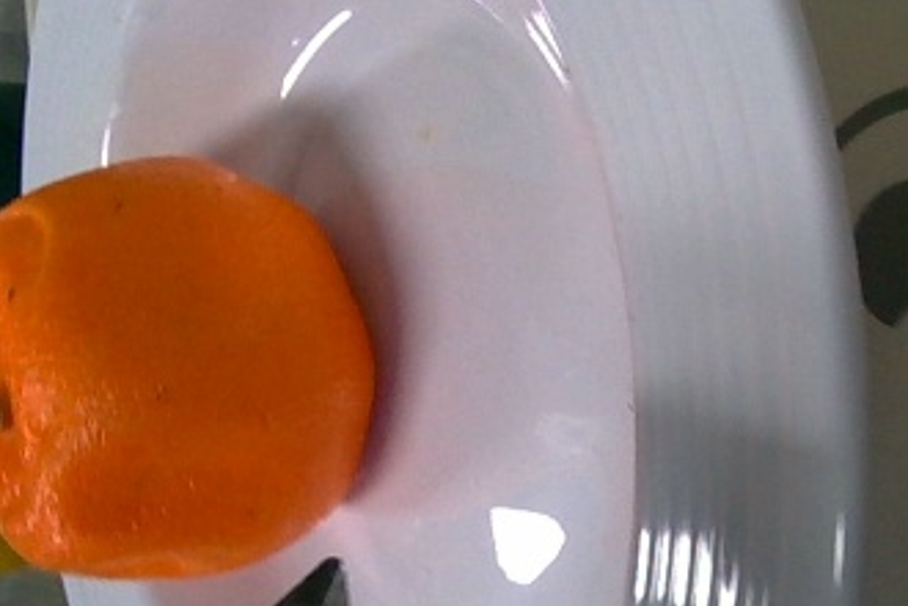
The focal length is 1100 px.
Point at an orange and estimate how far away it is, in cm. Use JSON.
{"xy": [163, 370], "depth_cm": 16.1}
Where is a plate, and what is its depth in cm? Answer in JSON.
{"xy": [708, 218], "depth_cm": 10.1}
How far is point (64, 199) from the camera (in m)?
0.167
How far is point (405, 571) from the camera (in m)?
0.191
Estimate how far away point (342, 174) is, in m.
0.195
